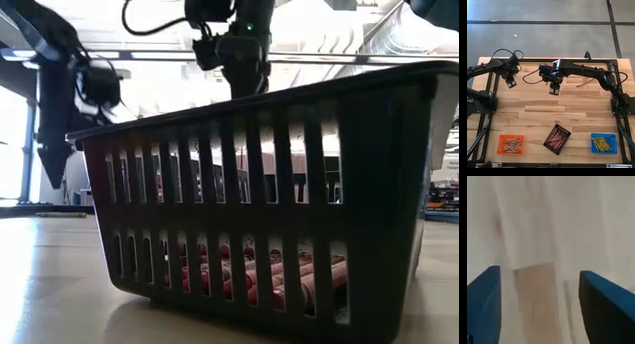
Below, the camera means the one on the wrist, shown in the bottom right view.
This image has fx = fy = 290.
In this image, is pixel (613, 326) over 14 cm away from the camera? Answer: no
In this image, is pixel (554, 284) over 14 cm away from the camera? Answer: yes
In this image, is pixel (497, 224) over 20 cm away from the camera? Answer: yes
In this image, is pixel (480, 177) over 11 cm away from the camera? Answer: yes
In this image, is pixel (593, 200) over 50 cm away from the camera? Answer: no
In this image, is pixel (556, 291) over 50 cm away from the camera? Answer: no
